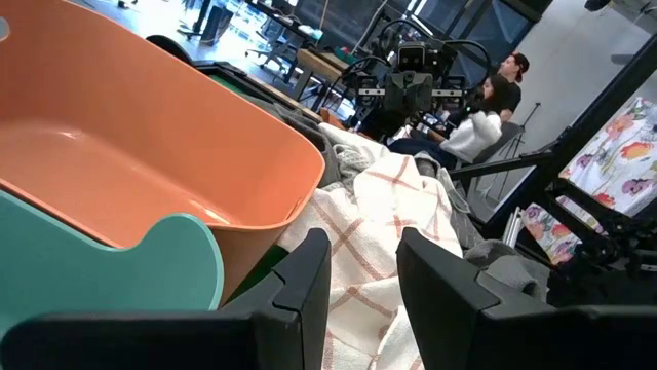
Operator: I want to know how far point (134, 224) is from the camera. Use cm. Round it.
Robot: That's 28 centimeters.
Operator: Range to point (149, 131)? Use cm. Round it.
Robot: Point (149, 131) sits about 33 centimeters away.
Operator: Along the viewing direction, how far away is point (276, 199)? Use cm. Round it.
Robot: About 33 centimeters from the camera.
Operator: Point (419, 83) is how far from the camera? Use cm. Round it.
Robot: Roughly 54 centimeters.
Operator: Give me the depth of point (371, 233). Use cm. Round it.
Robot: 31 centimeters from the camera.
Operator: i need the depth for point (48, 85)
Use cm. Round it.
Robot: 30 centimeters from the camera.
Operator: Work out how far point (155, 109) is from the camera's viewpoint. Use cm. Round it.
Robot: Roughly 32 centimeters from the viewpoint.
